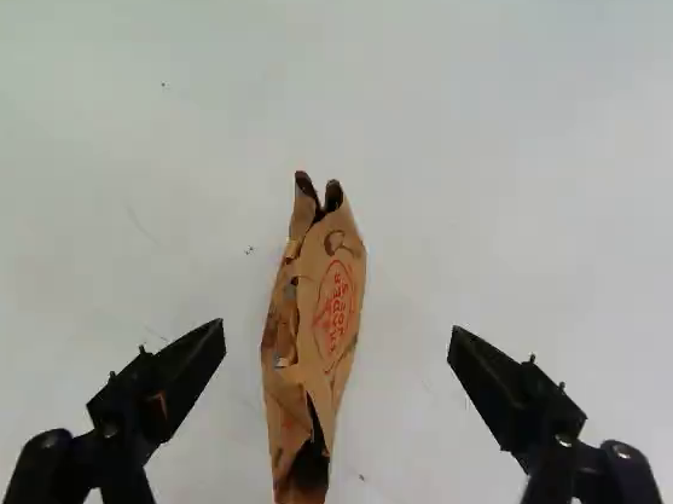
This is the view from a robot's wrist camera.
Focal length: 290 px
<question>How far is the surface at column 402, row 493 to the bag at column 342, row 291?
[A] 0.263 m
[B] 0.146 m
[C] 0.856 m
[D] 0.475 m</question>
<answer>D</answer>
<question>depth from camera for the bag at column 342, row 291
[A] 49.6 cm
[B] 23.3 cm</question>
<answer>A</answer>
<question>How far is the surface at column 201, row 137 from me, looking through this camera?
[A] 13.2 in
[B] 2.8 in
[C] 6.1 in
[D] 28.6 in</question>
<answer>D</answer>
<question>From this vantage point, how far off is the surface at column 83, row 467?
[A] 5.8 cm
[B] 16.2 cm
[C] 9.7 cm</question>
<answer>C</answer>
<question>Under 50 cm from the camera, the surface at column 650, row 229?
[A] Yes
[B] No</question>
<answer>B</answer>
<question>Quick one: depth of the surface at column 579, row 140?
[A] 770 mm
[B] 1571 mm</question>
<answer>A</answer>
